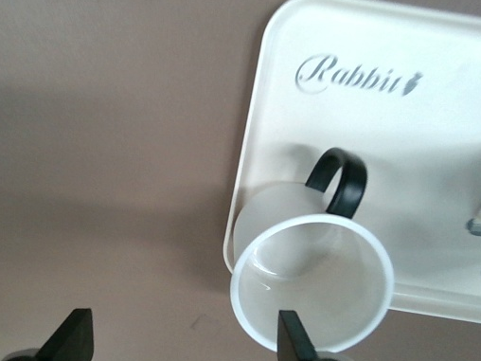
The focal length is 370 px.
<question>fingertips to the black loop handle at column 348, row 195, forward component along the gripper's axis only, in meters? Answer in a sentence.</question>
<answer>To be level with the black loop handle at column 348, row 195, the gripper must still advance 0.050 meters.</answer>
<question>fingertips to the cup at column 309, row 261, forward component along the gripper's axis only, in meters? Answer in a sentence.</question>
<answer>To be level with the cup at column 309, row 261, the gripper must still advance 0.136 meters.</answer>
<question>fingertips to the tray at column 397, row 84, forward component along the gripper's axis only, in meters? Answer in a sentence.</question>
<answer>To be level with the tray at column 397, row 84, the gripper must still advance 0.108 meters.</answer>
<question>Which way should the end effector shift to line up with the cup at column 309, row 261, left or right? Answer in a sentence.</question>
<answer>To center on the cup at column 309, row 261, the arm must translate right.</answer>
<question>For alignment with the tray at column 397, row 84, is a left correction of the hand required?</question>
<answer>No</answer>
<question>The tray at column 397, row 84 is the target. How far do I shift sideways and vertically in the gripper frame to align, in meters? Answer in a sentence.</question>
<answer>The sideways and vertical offset from the gripper's axis to the tray at column 397, row 84 is 0.145 meters right and 0.132 meters up.</answer>
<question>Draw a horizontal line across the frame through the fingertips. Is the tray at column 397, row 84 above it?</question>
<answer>Yes.</answer>
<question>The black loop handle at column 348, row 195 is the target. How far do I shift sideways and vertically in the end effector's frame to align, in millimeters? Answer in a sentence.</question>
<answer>The in-plane displacement from the gripper axis to the black loop handle at column 348, row 195 amounts to 91 millimeters right and 58 millimeters up.</answer>
